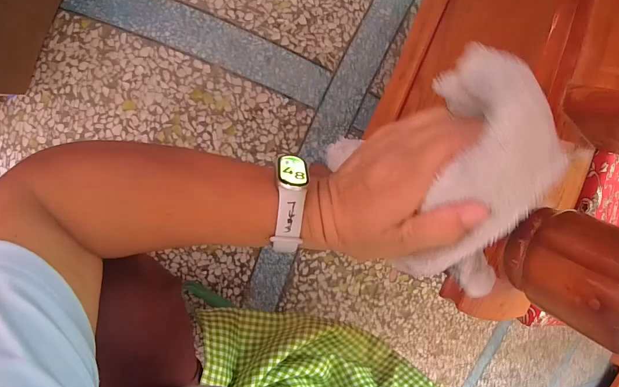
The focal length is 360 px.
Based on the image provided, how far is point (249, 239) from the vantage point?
22.4 cm

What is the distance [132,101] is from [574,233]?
0.57m

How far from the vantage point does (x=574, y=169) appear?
246mm

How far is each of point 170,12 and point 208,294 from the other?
481mm

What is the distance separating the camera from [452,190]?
0.18 meters

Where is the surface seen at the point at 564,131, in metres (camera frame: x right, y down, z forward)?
(0.197, -0.054, 0.229)

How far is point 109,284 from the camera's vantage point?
20.4 centimetres

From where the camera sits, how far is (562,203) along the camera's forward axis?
24.8 cm

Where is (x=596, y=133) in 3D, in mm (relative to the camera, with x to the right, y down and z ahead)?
(228, -54, 219)

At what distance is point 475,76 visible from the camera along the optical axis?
0.18 metres

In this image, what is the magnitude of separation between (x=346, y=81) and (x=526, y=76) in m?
0.47

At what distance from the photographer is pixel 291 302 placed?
0.68 m

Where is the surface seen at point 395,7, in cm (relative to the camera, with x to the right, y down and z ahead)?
(14.2, -34.7, 58.6)

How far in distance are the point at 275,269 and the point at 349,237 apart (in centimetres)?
44.7

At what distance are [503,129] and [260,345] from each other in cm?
39.2

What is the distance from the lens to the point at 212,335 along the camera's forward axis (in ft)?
1.27

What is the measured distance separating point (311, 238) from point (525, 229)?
153mm

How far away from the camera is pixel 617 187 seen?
0.27m
